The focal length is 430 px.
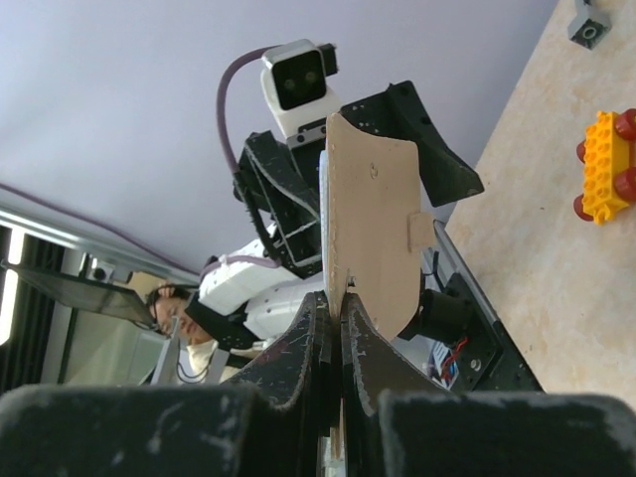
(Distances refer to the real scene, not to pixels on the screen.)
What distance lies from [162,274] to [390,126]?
68.8 centimetres

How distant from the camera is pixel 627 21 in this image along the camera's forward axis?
44.5cm

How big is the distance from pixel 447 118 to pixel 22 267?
77.2 centimetres

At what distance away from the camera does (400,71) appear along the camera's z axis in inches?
28.82

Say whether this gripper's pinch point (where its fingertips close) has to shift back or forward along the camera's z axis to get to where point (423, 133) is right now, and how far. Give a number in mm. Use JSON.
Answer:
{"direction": "forward", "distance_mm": 155}

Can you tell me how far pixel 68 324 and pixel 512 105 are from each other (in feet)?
14.745

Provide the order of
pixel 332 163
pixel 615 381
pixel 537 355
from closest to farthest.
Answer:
pixel 332 163 < pixel 615 381 < pixel 537 355

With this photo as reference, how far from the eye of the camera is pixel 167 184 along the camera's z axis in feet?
2.731

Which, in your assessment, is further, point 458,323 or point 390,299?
point 458,323

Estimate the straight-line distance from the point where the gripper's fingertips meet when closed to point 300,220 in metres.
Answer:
0.169

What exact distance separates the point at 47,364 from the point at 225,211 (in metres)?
4.416

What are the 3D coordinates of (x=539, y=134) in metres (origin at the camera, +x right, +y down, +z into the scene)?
(0.293, -0.138, 0.549)

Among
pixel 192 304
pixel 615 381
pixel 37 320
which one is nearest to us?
pixel 615 381

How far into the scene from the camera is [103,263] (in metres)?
0.880

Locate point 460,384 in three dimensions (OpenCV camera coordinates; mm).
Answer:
(175, 178, 513)

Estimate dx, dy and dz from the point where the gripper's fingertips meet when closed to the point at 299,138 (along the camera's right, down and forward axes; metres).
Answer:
(-0.020, -0.099, 0.189)

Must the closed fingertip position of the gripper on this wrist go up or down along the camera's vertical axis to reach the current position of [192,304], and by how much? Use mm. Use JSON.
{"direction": "down", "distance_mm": 71}

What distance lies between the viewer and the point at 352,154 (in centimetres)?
15.8

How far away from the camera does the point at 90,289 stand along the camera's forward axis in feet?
2.651

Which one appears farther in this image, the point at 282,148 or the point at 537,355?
the point at 537,355

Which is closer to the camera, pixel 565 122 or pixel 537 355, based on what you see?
pixel 537 355

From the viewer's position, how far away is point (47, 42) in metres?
0.750

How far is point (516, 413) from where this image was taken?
1.23 inches

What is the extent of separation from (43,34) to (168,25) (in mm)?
213

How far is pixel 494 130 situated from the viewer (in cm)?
70.1

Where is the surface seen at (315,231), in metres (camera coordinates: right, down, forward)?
(-0.001, -0.005, 0.295)

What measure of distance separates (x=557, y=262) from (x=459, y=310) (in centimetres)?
15.0
